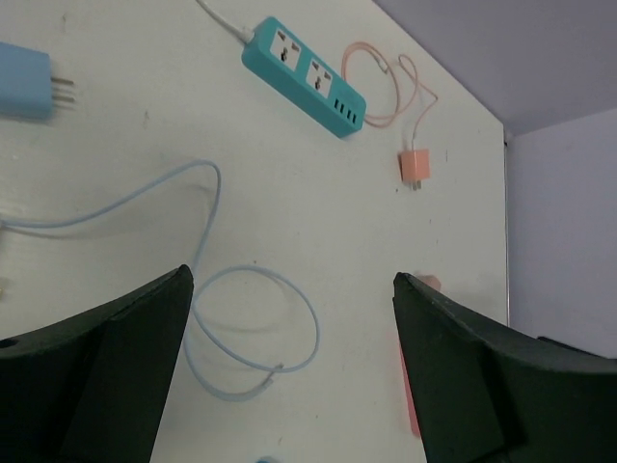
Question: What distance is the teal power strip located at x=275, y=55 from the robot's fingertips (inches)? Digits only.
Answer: 12.0

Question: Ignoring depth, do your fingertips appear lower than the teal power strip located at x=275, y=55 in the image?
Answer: yes

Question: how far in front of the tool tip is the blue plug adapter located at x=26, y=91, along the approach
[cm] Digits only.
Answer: 14.4

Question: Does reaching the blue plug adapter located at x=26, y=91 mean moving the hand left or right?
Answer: left

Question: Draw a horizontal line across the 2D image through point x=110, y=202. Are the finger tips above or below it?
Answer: below

